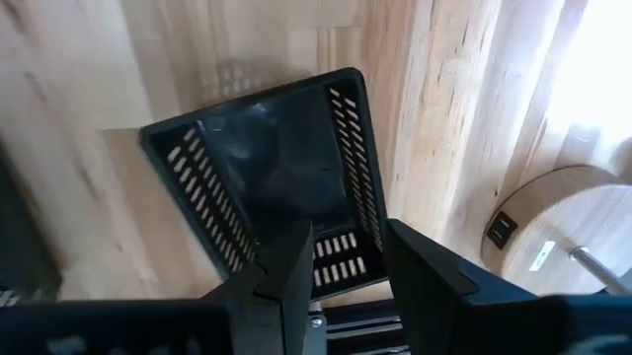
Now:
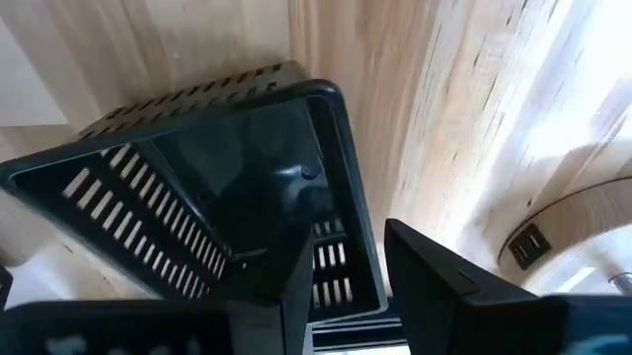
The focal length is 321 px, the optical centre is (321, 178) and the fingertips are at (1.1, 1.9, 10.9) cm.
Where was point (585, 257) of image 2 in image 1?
[545, 233]
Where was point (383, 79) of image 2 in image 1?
[379, 91]
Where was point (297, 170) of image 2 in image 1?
[317, 162]
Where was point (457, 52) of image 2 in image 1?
[426, 72]
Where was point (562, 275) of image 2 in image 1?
[531, 250]
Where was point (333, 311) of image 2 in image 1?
[352, 279]
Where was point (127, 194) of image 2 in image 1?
[198, 172]
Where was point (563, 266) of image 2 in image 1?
[530, 242]
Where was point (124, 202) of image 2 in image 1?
[197, 178]
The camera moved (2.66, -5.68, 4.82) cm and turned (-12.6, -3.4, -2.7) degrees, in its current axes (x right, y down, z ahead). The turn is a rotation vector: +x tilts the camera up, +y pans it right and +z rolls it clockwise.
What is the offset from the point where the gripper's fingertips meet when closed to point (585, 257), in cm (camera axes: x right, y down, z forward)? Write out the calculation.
Same point in image 1: (545, 233)
Lens distortion: small
With the camera's turn undone = (545, 233) rotated by (12.6, 3.4, 2.7) degrees = (569, 174)
Parallax in y = 174 - 257 = -83 px
Pixels from centre = 174 - 178 = -4 px
Depth = (focal length * move down - pixels from centre * move ahead) / parallax = (321 * (-5.68) - (-4) * 4.82) / (-83) = (-1823.28 - (-19.28)) / (-83) = -1804 / (-83) = 21.7 cm
Right of the camera ~ 18.0 cm
Down from the camera ~ 5.4 cm
Offset = (right, down, depth) - fingertips = (18.0, 5.4, 21.7) - (1.1, 1.9, 10.9) = (16.9, 3.5, 10.8) cm
Is that point where the fingertips would close? no
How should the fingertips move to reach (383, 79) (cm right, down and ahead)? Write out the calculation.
Same point in image 1: (379, 91)
Lens distortion: small
With the camera's turn undone = (379, 91) rotated by (12.6, 3.4, 2.7) degrees = (411, 11)
Parallax in y = 11 - 79 = -68 px
Pixels from centre = 11 - 178 = -167 px
Depth = (focal length * move down - pixels from centre * move ahead) / parallax = (321 * (-5.68) - (-167) * 4.82) / (-68) = (-1823.28 - (-804.94)) / (-68) = -1018.34 / (-68) = 15.0 cm
Right of the camera = (x - centre x) * depth / focal length = (383 - 321) * 15.0 / 321 = 2.9 cm
Down from the camera = (y - centre y) * depth / focal length = (79 - 178) * 15.0 / 321 = -4.6 cm
Offset = (right, down, depth) - fingertips = (2.9, -4.6, 15.0) - (1.1, 1.9, 10.9) = (1.8, -6.5, 4.1) cm
Is that point where the fingertips would close? no
